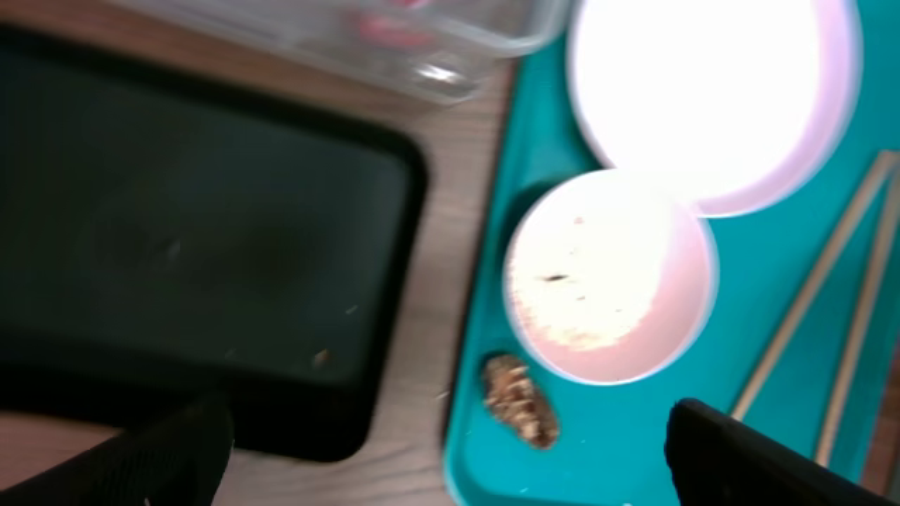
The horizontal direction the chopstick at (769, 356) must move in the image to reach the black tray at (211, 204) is left.
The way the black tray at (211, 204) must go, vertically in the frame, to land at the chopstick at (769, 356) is down.
